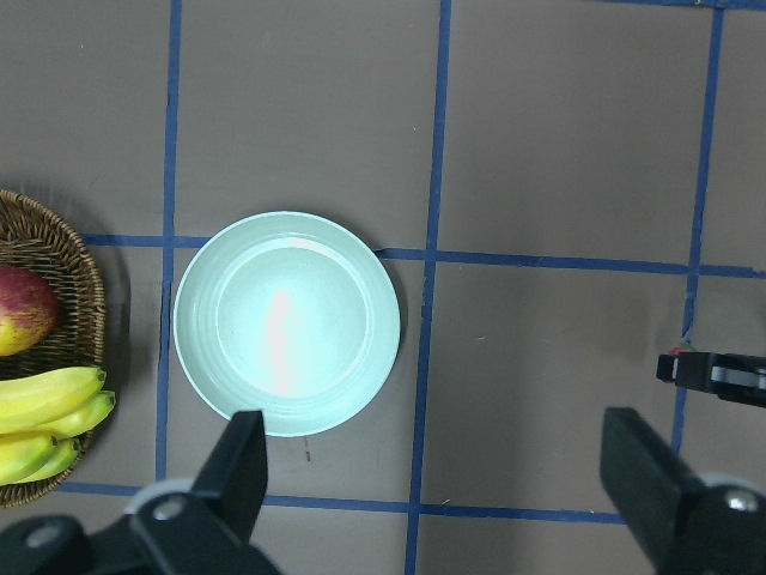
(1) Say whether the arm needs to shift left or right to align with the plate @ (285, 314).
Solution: Left
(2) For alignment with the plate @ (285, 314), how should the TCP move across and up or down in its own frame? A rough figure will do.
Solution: Left 0.12 m / down 0.06 m
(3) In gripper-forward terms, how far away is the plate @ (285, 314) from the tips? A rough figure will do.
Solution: 0.34 m
